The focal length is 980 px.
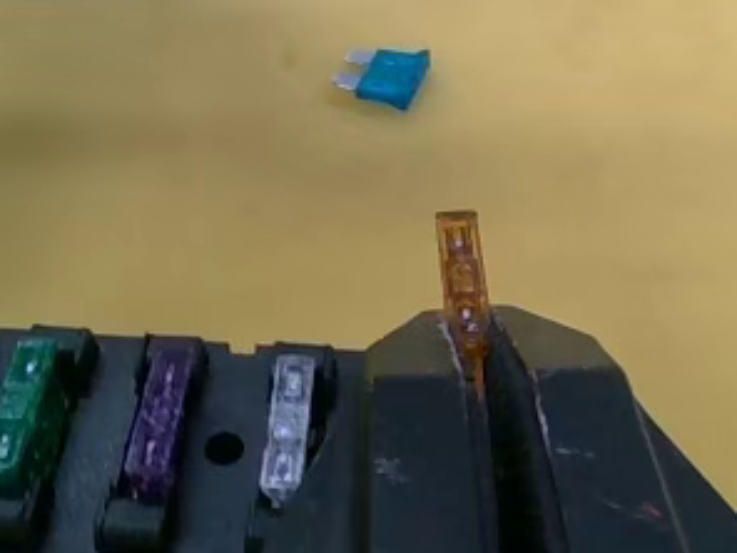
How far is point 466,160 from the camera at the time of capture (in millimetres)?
194

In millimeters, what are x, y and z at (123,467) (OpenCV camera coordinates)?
(-31, 24, 124)

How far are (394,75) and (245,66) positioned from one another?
3.3cm

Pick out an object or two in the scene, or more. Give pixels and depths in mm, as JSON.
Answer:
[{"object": "teal fuse", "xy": [384, 75], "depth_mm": 208}, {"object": "amber fuse", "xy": [459, 277], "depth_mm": 112}]

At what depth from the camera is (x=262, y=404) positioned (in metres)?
0.13

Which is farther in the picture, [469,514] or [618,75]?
[618,75]

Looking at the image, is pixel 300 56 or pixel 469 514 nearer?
pixel 469 514

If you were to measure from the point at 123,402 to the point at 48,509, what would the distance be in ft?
0.06

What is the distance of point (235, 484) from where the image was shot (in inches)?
4.77

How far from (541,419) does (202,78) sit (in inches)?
6.08

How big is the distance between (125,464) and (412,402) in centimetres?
5.3

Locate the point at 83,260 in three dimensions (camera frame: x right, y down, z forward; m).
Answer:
(-0.050, -0.003, 0.172)

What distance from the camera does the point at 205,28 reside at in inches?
8.69

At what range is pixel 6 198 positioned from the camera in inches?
7.18

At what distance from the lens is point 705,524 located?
0.07m

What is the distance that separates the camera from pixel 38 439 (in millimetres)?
121

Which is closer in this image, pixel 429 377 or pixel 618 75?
pixel 429 377

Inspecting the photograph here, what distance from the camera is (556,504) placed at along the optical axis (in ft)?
0.21
